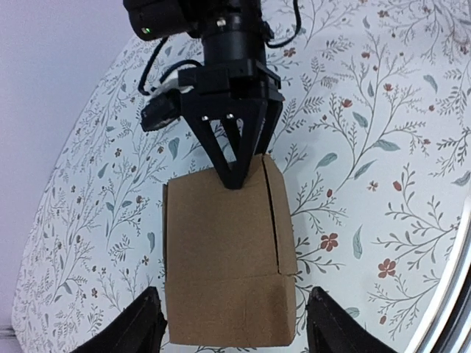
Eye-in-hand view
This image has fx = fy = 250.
Q: how far forward along the gripper's axis is the flowered table cover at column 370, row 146 relative to the finger tips
Answer in a sentence.
A: Along where the gripper points, the separation between its tips and the flowered table cover is 6.3 inches.
Q: How much should the claw move across and up or down to aim at the flowered table cover? Answer in a sentence.
A: In the plane normal to the approach direction, the tool must move to align with the flowered table cover by 5.5 inches to the right and 0.5 inches up.
Q: how far the box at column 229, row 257 from gripper fingers
Answer in a sentence.
A: The gap between the jaw tips and the box is about 4.0 inches.
